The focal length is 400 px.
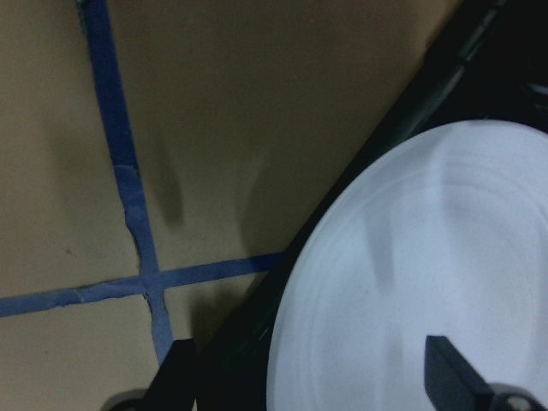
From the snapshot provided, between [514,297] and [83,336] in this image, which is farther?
[514,297]

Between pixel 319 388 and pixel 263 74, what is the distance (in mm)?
150

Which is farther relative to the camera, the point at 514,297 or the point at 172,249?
the point at 514,297

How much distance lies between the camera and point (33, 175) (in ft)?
0.534

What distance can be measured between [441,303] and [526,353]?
67 millimetres

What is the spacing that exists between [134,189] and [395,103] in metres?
0.126

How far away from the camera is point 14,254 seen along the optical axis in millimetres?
175

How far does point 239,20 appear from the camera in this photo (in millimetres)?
157

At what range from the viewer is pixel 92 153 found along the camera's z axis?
0.165 metres

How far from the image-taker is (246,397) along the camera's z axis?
201 mm

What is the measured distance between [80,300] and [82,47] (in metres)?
0.116

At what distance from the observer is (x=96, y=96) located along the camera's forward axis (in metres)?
0.156

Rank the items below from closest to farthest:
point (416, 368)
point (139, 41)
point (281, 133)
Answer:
1. point (139, 41)
2. point (281, 133)
3. point (416, 368)

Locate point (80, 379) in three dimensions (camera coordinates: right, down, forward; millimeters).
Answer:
(-106, 93, 211)

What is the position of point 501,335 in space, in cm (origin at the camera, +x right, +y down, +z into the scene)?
(12.6, 7.5, 22.8)

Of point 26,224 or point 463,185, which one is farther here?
point 463,185

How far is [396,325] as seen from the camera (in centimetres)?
20.7

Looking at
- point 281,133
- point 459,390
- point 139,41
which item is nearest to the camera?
point 459,390

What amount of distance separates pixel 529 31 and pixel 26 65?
0.208 meters

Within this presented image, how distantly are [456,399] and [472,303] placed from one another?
0.117 metres

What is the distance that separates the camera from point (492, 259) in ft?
0.707

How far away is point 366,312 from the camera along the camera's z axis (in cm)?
20.1

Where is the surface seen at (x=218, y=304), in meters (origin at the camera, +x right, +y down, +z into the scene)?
(-0.033, 0.053, 0.214)
